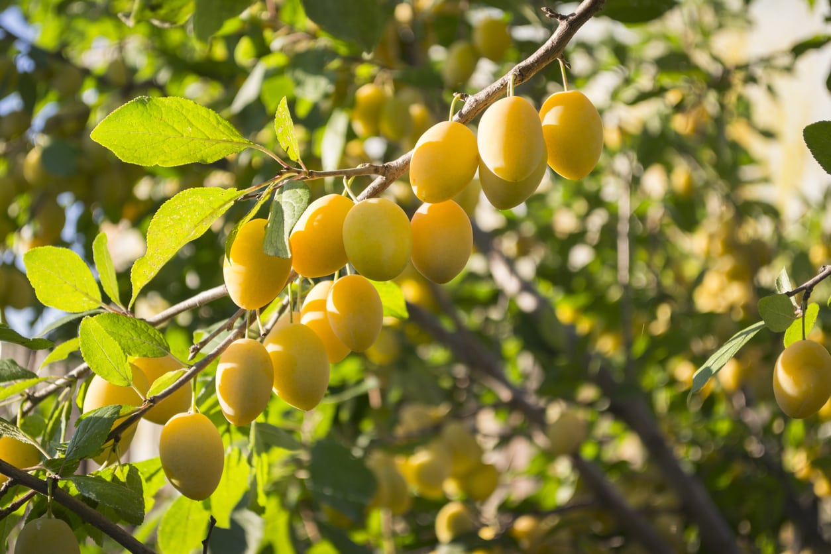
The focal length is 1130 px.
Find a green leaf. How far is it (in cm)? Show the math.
Location: (167, 133)
Edges: (93, 130), (252, 143)
Apparent size = √((252 − 93)² + (143 − 130)²) = 160 px
True size ≈ 6.0 cm
Distance from the camera = focal length × true size / apparent size = 1130 × 6.0 / 160 = 42.4 cm
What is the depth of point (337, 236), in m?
0.41
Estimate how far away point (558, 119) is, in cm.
42.4
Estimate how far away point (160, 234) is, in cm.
41.2
